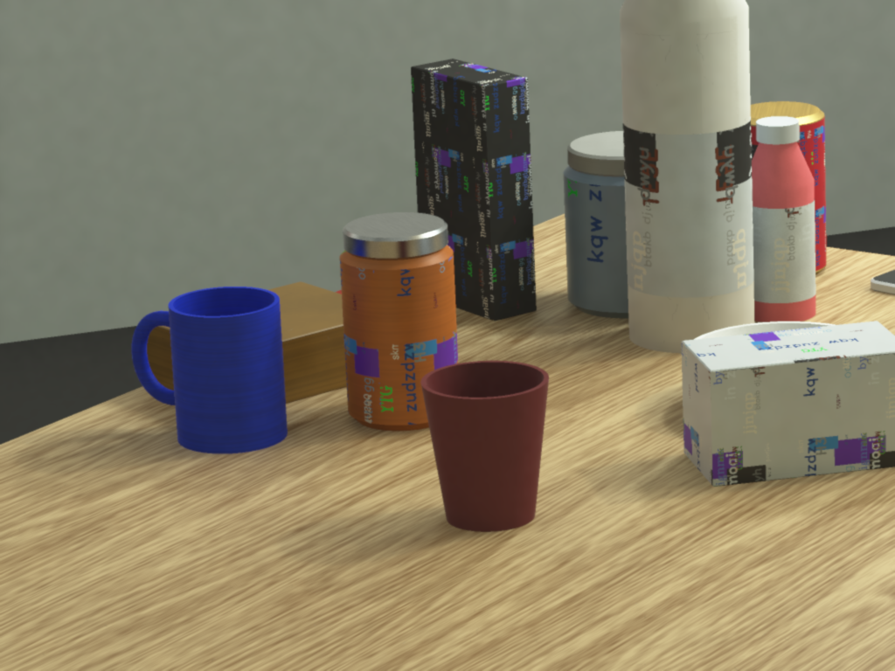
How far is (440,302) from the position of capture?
227.1cm

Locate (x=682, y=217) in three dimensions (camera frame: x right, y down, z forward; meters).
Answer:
(0.160, -0.080, 2.399)

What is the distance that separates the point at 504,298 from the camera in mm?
2522

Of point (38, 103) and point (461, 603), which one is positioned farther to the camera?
point (38, 103)

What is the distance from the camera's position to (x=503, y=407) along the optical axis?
206.5 centimetres

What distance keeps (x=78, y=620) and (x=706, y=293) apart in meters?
0.608

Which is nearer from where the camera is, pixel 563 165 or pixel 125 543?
pixel 125 543

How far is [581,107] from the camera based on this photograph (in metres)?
5.841

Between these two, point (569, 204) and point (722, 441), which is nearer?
point (722, 441)

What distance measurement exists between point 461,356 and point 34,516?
0.400m

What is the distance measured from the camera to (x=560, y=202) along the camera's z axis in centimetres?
587.4

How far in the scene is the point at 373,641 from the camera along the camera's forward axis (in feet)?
6.349

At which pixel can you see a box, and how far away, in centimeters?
(789, 403), 215.1 centimeters

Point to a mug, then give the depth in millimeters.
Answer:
(221, 368), 2243 millimeters

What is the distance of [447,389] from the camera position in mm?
2125

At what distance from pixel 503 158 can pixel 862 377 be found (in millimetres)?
428

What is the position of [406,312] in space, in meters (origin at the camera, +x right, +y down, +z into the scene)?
(-0.026, -0.015, 2.261)

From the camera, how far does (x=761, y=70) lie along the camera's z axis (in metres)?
5.925

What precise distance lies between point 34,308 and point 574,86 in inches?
38.04
